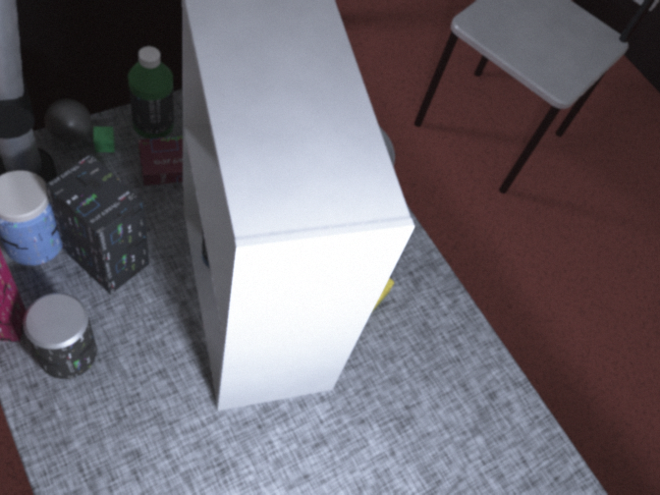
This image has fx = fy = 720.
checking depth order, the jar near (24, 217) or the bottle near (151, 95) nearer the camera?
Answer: jar
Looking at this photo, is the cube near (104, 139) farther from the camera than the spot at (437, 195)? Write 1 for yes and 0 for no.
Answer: 0
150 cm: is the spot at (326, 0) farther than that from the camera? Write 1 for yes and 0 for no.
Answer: 0
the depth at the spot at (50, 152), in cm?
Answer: 111
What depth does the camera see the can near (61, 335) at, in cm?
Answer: 86
